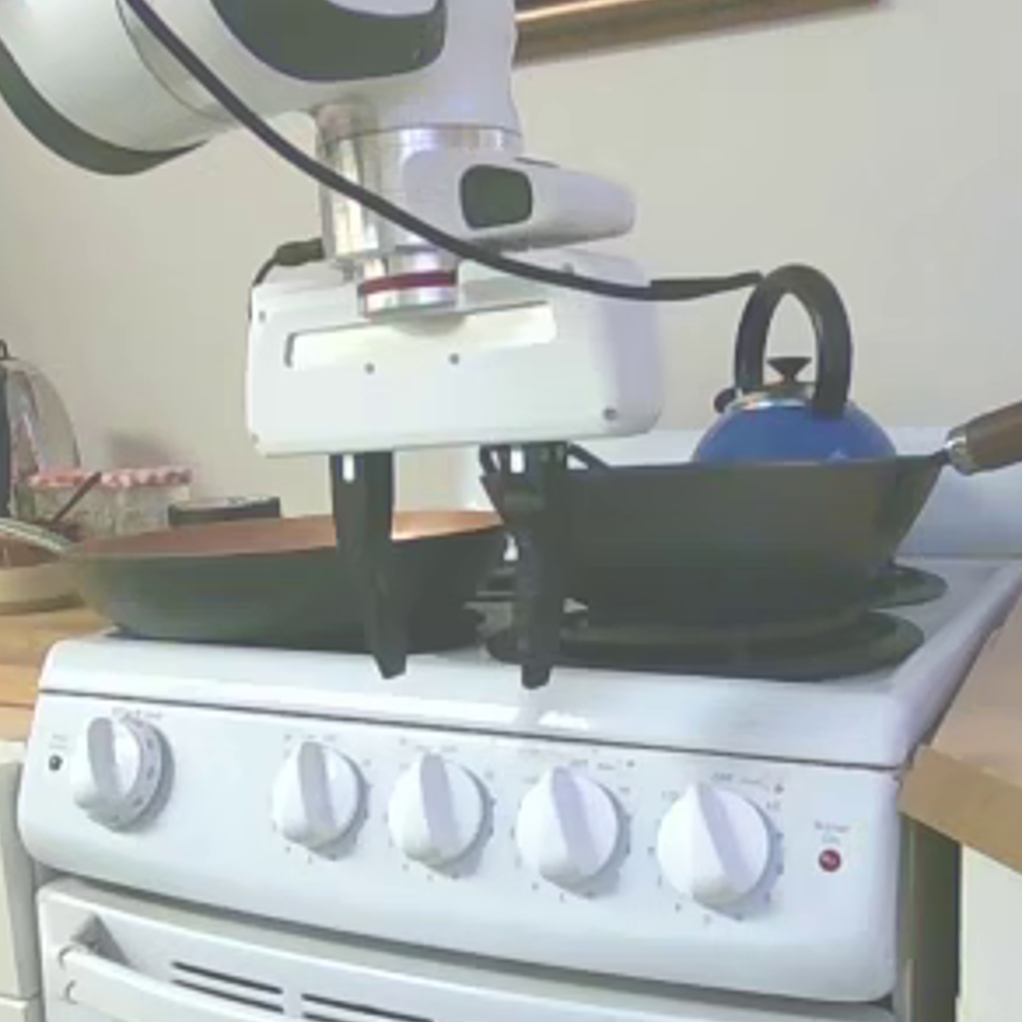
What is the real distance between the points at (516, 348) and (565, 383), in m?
0.027
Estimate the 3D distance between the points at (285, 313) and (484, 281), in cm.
11.2
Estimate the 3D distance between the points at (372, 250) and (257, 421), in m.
0.118
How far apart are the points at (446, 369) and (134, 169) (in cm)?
15.7
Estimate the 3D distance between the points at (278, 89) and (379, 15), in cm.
4.4
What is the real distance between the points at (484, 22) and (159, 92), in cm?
13.2
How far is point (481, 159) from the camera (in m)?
0.542
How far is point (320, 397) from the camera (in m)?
0.604
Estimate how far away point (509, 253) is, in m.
0.527
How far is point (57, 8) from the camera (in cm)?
51.0
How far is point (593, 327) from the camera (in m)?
0.514
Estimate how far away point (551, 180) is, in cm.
51.1
